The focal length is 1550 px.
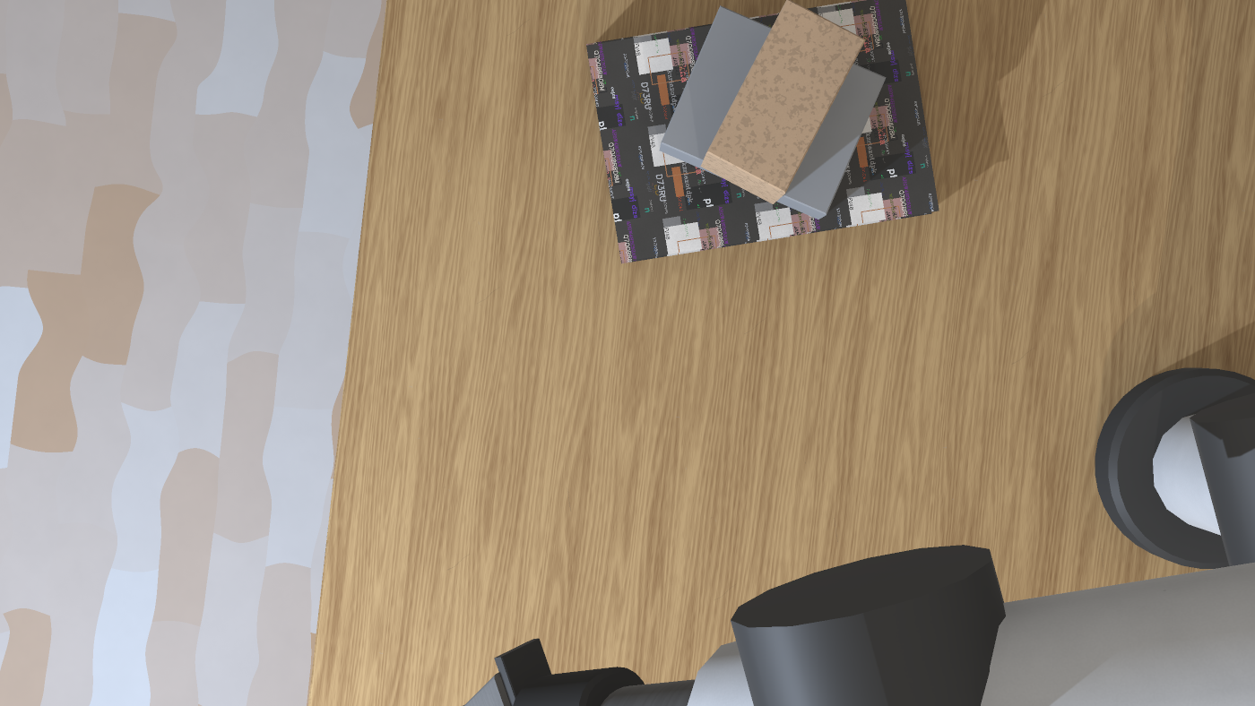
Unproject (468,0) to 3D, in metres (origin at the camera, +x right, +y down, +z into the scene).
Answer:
(-0.097, -0.216, 0.952)

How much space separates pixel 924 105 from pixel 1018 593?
12.04 inches

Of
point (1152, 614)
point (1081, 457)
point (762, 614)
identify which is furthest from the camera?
point (1081, 457)

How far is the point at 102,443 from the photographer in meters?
1.66

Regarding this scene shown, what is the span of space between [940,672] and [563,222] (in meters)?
0.52

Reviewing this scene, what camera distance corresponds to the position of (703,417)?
3.133 feet

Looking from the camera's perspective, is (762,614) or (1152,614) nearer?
(1152,614)

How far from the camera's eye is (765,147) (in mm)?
820

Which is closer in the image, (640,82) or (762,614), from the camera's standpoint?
(762,614)

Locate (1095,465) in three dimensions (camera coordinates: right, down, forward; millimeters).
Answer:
(286, 69, 950)

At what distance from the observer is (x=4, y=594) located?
1.66 metres

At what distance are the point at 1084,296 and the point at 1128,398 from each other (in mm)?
68

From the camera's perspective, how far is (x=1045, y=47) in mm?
952

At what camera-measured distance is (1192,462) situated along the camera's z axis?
0.86 meters

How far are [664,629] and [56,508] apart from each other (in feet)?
3.09

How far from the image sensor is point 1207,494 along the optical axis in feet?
2.74

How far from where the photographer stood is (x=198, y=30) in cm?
165.1

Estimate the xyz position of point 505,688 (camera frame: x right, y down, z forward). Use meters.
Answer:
(-0.053, 0.145, 0.670)

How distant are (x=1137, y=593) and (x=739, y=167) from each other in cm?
38.0

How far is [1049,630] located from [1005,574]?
0.47 m

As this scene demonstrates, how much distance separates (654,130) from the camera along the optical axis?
0.93m

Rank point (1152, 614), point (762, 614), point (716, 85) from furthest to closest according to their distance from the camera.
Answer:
point (716, 85) > point (762, 614) > point (1152, 614)
